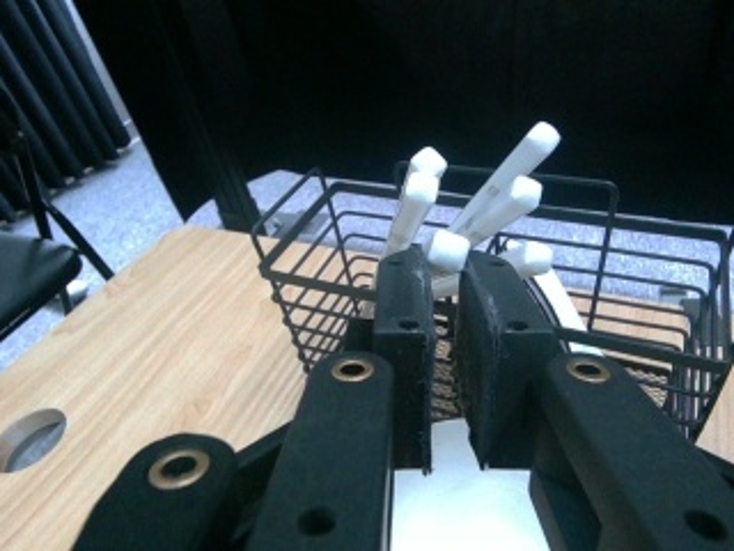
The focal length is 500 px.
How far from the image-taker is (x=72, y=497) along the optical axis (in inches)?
12.59

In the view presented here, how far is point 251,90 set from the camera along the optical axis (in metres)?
1.429

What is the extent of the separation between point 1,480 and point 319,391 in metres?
0.376

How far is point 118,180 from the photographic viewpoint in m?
2.141

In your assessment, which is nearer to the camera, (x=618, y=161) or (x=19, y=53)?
(x=618, y=161)

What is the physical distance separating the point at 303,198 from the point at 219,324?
4.325 feet

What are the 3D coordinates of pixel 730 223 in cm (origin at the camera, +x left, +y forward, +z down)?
(-81.2, 106.1, -11.5)

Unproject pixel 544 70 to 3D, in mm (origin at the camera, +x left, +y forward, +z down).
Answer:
(-376, 1031, -434)

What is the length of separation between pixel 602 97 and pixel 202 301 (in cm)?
93.9

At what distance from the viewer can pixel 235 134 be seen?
56.55 inches

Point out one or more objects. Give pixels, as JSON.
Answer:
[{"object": "black wire basket", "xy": [611, 322]}]

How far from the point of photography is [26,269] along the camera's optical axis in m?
0.891

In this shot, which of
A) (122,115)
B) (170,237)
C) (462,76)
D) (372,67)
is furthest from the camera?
(122,115)

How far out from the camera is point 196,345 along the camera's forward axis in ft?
1.328

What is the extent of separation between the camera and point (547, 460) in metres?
0.074

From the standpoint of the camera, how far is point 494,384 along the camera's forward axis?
0.078 metres

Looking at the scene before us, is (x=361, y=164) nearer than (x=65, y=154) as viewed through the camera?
Yes

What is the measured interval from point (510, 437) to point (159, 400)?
13.42 inches
